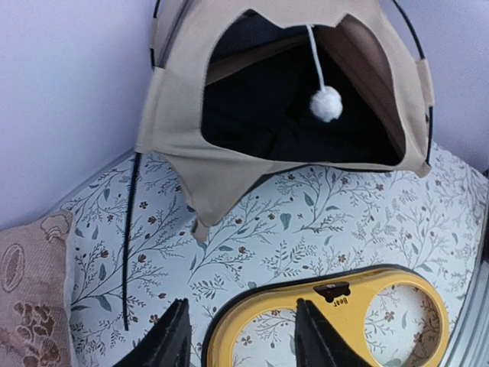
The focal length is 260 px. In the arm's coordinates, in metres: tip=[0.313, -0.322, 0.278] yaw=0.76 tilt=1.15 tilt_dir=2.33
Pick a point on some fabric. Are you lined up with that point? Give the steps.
Fabric: pixel (36, 290)
Going straight down, the gripper lands at: (247, 349)
Gap right in the picture ≈ -0.284 m
Gap up in the picture ≈ 0.032 m
Picture right, in the arm's axes = (cos(yaw), sin(yaw)) = (cos(0.76), sin(0.76)) = (0.725, 0.689)
Picture up, in the arm's axes = (-sin(yaw), cos(yaw)) = (-0.689, 0.725)
Move = gap right × picture right + gap up × picture up = -0.284 × (0.725, 0.689) + 0.032 × (-0.689, 0.725) = (-0.228, -0.172) m
Goal = tip + move = (0.313, -0.322) + (-0.228, -0.172) = (0.085, -0.494) m
Length of the move = √((-0.228)² + (-0.172)²) = 0.286 m
Lined up (within 0.02 m)? 0.286 ≥ 0.02, so no
